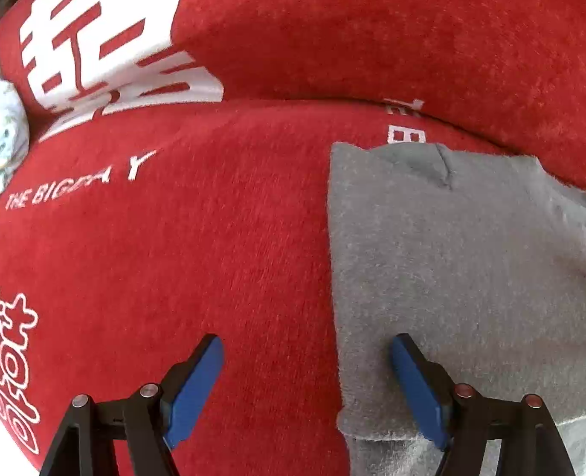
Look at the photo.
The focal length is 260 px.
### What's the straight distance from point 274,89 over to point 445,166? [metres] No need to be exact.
0.18 m.

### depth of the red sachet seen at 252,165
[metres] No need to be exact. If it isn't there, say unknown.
unknown

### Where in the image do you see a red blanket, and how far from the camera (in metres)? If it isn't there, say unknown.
198,253, 0.18 m

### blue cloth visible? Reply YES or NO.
NO.

